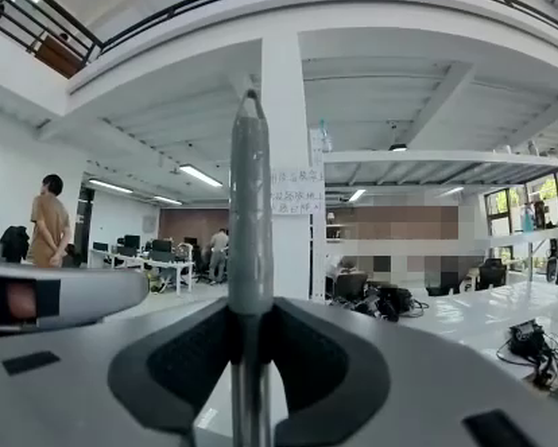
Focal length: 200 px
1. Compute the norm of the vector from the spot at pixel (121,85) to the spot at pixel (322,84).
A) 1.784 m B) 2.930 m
A) 1.784 m
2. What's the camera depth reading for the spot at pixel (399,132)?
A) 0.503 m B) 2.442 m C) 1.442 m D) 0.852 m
B) 2.442 m
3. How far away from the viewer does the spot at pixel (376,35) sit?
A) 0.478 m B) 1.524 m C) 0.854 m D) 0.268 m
C) 0.854 m
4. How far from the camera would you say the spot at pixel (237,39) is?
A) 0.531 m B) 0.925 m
B) 0.925 m
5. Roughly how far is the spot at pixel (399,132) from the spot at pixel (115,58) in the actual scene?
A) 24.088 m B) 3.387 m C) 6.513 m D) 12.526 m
B) 3.387 m
